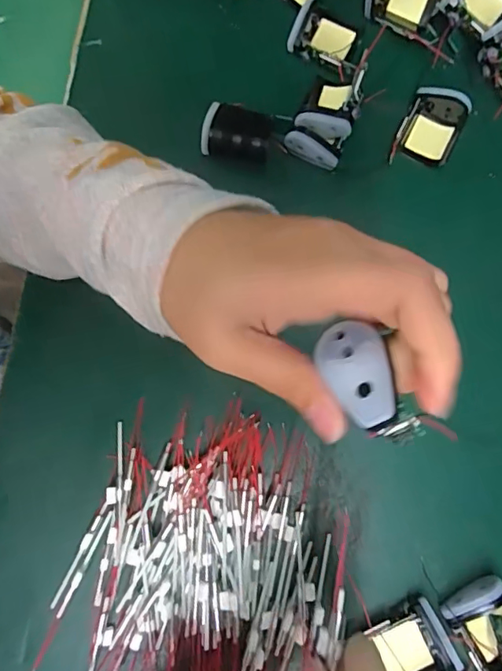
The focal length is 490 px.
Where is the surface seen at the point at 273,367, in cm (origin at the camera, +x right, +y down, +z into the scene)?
(0.8, 1.1, 16.6)

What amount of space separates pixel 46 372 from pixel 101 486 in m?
0.075

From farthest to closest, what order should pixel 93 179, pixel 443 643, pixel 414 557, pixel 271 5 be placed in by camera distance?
pixel 271 5, pixel 414 557, pixel 443 643, pixel 93 179

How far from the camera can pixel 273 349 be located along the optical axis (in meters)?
0.167

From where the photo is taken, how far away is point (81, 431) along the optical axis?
29.6 cm

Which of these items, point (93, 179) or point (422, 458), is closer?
point (93, 179)

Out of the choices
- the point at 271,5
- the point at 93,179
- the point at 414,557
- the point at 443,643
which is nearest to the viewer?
the point at 93,179

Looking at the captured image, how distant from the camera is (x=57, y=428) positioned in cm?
29.7

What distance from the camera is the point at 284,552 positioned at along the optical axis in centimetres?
27.7

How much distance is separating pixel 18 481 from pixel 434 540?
9.56 inches

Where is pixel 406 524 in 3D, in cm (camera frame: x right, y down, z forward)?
(9.0, 11.0, 28.3)

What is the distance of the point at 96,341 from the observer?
0.301 m

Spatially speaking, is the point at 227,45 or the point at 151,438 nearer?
the point at 151,438

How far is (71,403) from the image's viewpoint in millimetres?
299

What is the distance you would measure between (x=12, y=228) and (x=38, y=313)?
65mm

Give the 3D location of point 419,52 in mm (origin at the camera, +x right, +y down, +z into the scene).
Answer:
(113, -188, 321)

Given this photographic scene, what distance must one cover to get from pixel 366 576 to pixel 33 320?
0.244 m

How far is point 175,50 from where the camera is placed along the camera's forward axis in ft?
1.114

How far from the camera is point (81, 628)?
273 millimetres

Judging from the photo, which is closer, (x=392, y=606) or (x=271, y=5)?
(x=392, y=606)

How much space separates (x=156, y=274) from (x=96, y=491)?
0.525ft

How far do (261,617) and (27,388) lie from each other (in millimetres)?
187

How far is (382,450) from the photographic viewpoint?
11.30 inches
